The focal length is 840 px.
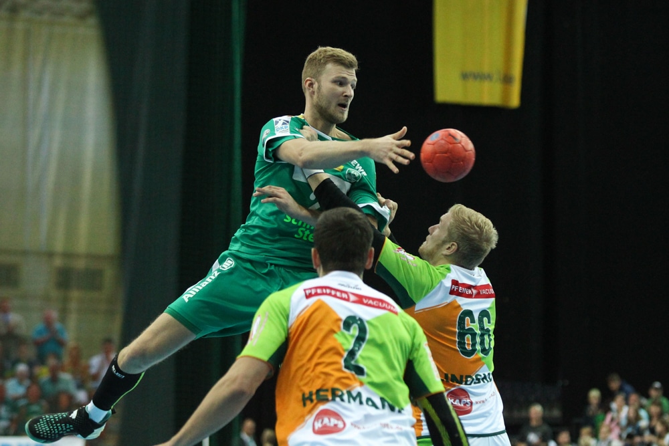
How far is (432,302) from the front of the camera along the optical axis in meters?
5.34

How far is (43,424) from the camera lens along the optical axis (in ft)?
18.5

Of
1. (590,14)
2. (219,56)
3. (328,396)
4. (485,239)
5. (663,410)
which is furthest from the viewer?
(590,14)

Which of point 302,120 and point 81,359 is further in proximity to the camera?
point 81,359

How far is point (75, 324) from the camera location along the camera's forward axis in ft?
37.2

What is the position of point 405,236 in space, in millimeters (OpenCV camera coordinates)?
(1423, 267, 16797)

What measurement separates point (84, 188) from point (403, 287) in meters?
7.62

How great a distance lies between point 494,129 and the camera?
17.9 m

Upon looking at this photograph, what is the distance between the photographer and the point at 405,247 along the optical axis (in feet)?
54.7

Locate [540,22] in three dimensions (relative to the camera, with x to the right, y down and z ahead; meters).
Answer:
(4.45, -4.34, 18.20)

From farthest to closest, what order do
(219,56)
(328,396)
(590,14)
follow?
(590,14) → (219,56) → (328,396)

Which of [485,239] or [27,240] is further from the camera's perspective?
[27,240]

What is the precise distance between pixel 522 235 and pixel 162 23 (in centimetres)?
1030

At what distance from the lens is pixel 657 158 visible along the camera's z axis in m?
19.9

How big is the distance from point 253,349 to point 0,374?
874 cm

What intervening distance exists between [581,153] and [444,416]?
16.2 metres

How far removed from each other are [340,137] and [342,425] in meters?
2.79

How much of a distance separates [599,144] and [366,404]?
677 inches

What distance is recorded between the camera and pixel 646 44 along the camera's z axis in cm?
1959

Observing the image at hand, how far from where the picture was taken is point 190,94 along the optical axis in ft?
34.9

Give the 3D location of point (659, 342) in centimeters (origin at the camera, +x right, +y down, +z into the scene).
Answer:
(773, 283, 1998)

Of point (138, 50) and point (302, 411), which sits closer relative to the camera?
point (302, 411)

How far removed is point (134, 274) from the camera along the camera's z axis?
10383mm
